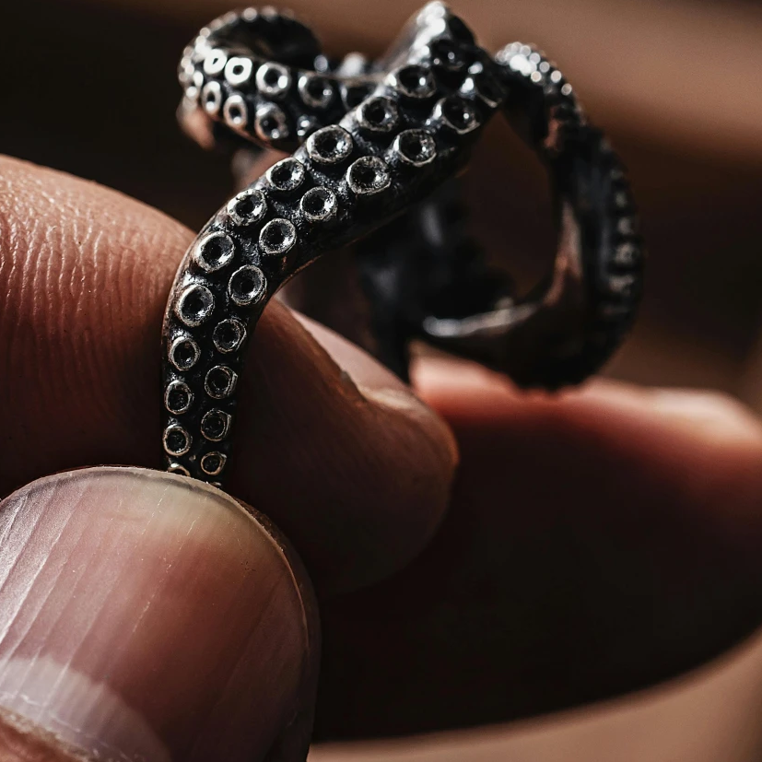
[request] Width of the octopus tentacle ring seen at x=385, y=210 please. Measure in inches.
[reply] 0.8
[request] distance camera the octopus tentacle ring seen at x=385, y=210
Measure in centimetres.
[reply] 9.5
